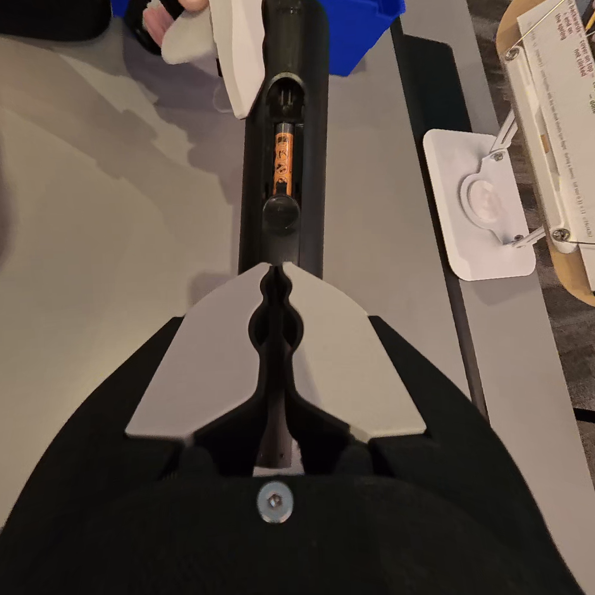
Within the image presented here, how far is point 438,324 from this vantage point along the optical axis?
1.344 ft

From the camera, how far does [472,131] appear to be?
49.2 centimetres

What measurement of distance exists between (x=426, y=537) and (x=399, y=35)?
2.031 ft

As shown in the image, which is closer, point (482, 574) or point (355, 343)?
point (482, 574)

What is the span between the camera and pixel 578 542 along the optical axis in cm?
43.6

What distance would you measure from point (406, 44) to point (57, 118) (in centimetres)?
49.0

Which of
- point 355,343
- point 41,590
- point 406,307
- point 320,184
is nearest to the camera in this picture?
point 41,590

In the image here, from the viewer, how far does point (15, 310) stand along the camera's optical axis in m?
0.25

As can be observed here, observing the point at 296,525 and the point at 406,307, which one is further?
the point at 406,307

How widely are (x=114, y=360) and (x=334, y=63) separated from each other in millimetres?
430

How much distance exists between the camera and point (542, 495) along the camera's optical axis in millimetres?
427

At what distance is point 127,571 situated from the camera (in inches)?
1.72

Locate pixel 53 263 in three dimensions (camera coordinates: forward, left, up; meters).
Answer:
(0.265, 0.219, 0.031)

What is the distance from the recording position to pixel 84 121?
29.0 cm

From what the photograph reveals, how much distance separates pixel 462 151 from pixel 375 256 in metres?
0.24

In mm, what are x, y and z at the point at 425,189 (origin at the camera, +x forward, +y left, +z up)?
(440, -177, 153)

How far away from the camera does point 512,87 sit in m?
0.32

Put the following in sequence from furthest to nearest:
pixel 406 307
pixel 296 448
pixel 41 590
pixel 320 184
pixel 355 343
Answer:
pixel 406 307 → pixel 296 448 → pixel 320 184 → pixel 355 343 → pixel 41 590

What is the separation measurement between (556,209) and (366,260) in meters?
0.18

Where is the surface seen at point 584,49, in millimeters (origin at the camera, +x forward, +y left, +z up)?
(288, -259, 226)

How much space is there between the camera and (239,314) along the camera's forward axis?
98 mm

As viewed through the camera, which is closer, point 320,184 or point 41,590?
point 41,590

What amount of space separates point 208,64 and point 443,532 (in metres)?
0.45
